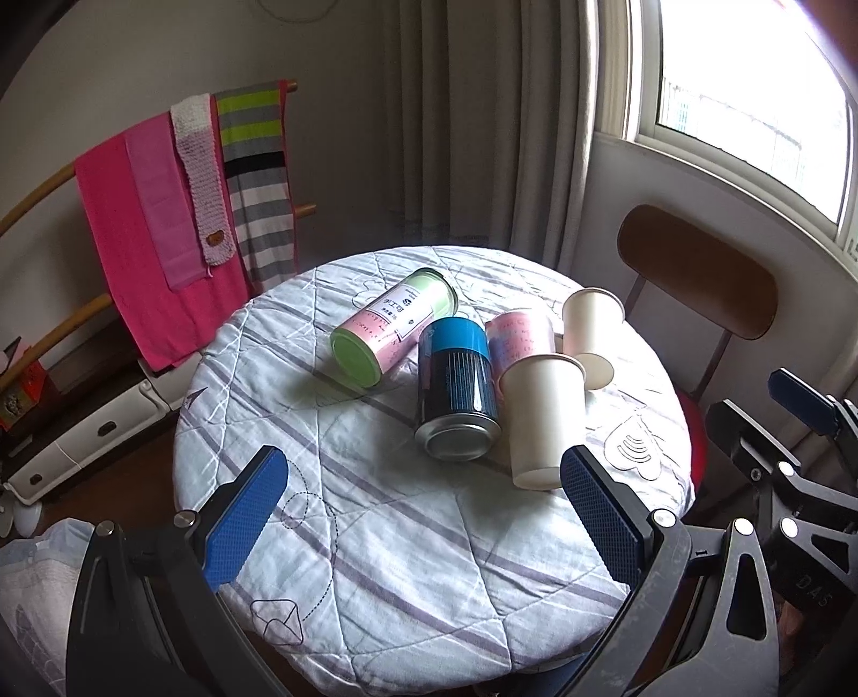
Operator: How far does the green-lidded canister extend at its longest? Roughly is fine. Use a full sentence.
Robot: Based on the photo, the length of the green-lidded canister is estimated at 14 cm.
Operator: open gripper how much for the black-and-blue can? Roughly is fine. Use a full sentence.
Robot: A gripper closing on the black-and-blue can needs an opening of about 6 cm.
Operator: Could you tell me whether the green-lidded canister would fit into a gap 2 cm wide?
Robot: No
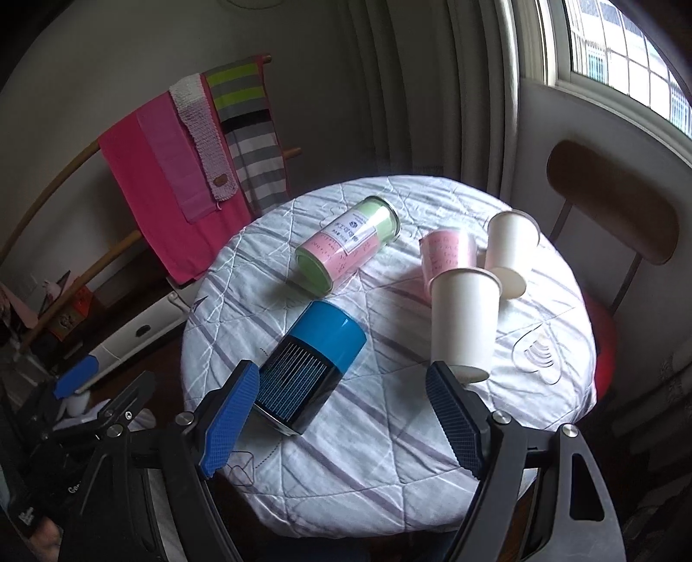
Operator: open gripper how much for the blue metal cup near <320, 346>? Roughly is fine. Use a full sentence.
Robot: A gripper closing on the blue metal cup near <320, 346> needs an opening of about 6 cm.
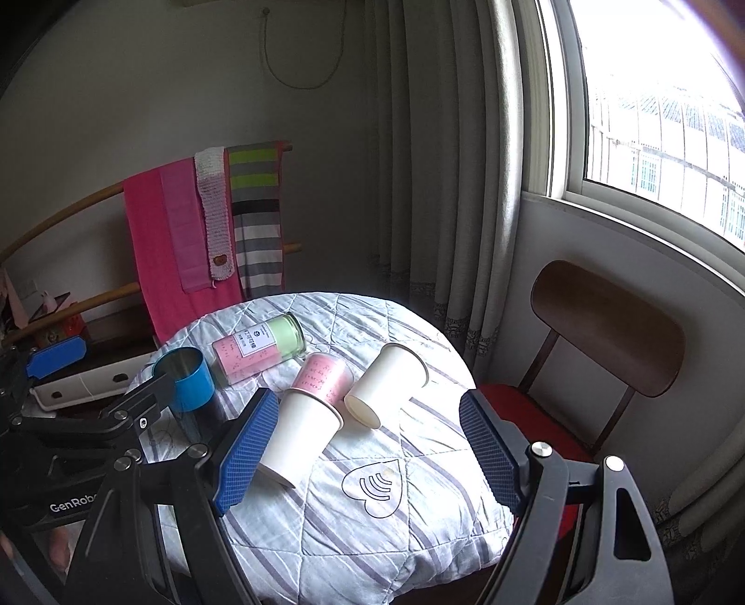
Operator: open gripper how much for the white paper cup near <396, 373>? Roughly is fine. Use a full sentence.
Robot: A gripper closing on the white paper cup near <396, 373> needs an opening of about 6 cm.
